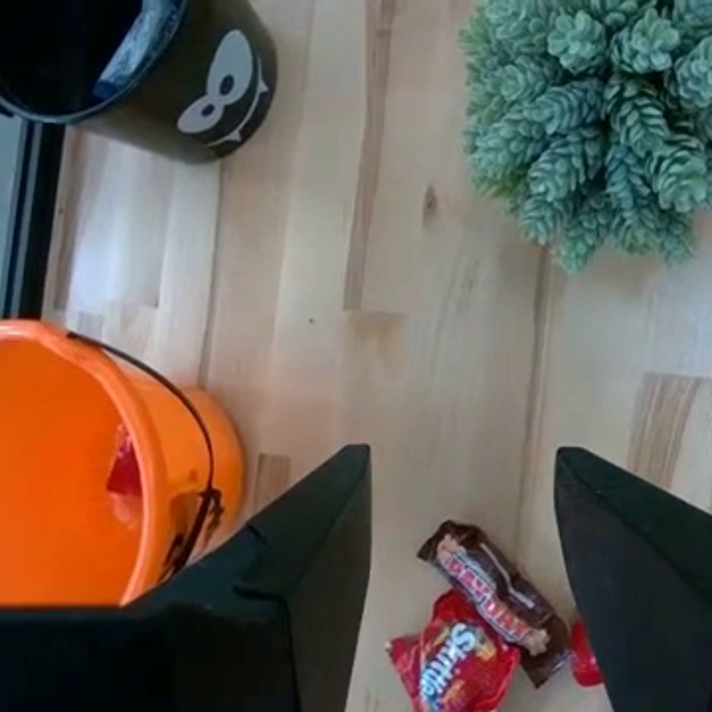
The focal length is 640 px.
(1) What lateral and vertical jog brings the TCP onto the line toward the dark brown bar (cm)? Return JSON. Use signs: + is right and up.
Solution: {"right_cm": 3.6, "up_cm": -17.0}
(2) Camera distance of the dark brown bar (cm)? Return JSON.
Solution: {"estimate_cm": 34.3}
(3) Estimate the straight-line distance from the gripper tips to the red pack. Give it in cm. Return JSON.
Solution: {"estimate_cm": 27.7}
